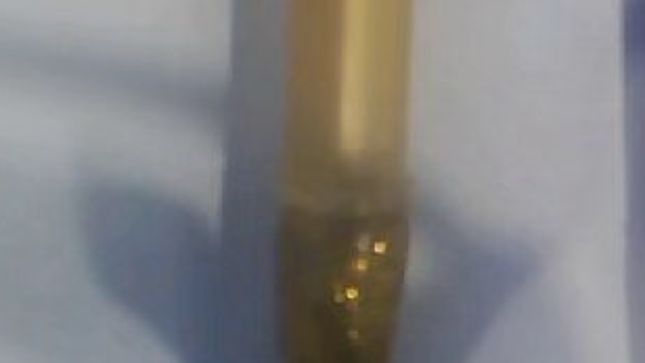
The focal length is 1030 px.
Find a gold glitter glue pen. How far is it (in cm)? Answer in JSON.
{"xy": [342, 208], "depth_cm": 10.2}
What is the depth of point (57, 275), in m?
0.113
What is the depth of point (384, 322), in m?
0.107
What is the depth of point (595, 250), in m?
0.119
